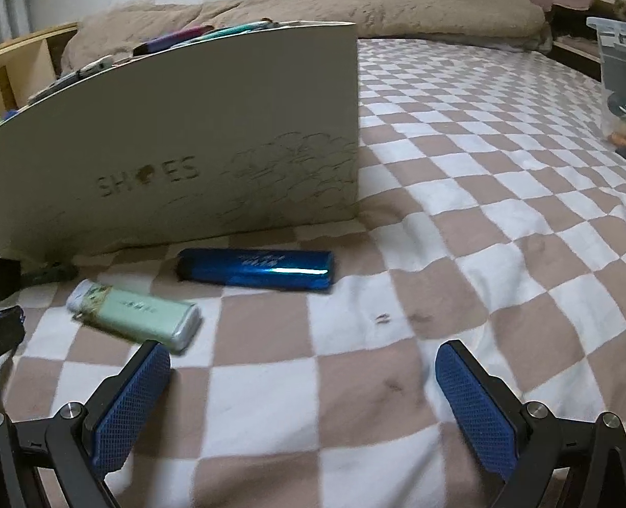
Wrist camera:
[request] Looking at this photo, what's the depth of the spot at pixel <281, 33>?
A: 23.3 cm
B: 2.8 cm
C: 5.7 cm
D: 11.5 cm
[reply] D
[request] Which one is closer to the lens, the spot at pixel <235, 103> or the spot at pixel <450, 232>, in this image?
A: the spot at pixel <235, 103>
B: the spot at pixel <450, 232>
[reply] A
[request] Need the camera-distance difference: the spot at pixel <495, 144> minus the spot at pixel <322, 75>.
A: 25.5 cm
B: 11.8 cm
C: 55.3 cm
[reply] B
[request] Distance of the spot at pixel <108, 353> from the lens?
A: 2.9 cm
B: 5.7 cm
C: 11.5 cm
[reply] C
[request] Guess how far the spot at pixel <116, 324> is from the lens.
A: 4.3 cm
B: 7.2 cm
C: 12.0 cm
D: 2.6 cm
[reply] C
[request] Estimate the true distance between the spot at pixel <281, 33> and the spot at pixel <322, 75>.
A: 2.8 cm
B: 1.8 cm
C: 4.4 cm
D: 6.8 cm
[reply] A
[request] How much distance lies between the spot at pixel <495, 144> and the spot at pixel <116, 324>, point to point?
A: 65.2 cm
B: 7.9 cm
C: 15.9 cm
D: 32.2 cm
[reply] D
